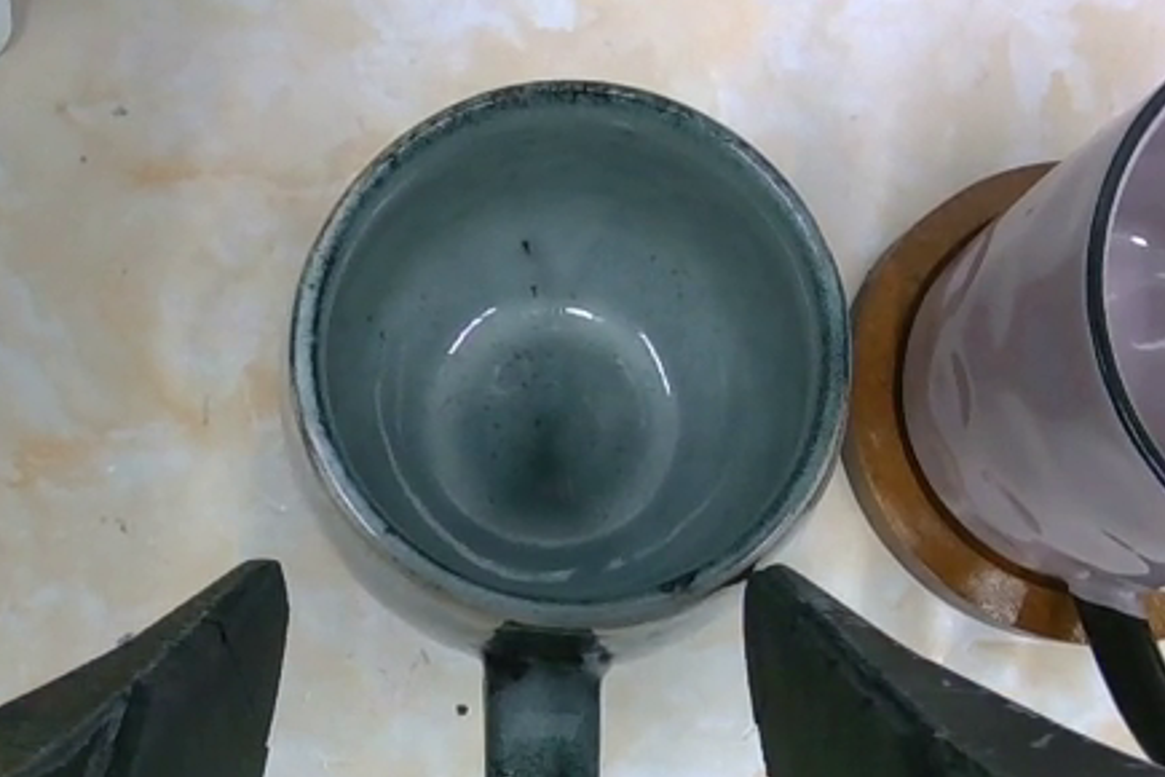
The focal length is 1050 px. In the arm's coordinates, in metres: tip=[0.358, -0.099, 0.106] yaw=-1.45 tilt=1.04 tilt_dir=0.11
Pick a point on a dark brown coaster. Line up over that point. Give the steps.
Dark brown coaster: pixel (962, 574)
Going straight down, the gripper lands at: (515, 592)
Error right in the picture ≈ 0.098 m
Error up in the picture ≈ 0.007 m
Picture right, in the arm's axes = (cos(yaw), sin(yaw)) = (cos(-1.45), sin(-1.45)) = (0.121, -0.993)
Picture up, in the arm's axes = (-sin(yaw), cos(yaw)) = (0.993, 0.121)
Move = error right × picture right + error up × picture up = 0.098 × (0.121, -0.993) + 0.007 × (0.993, 0.121) = (0.019, -0.096) m
New position = tip + move = (0.358, -0.099) + (0.019, -0.096) = (0.377, -0.195) m
Distance to move = √(0.019² + (-0.096)²) = 0.098 m
Lined up already (within 0.02 m)? 0.098 ≥ 0.02, so no
